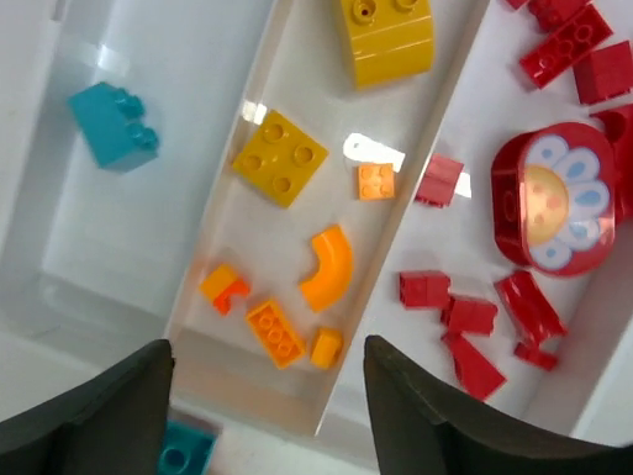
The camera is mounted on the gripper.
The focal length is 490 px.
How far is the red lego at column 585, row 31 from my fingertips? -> It measures 186 millimetres.
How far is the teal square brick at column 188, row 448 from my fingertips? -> It measures 111 millimetres.
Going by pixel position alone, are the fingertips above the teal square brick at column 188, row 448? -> Yes.
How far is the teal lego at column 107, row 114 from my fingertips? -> It measures 125 millimetres.
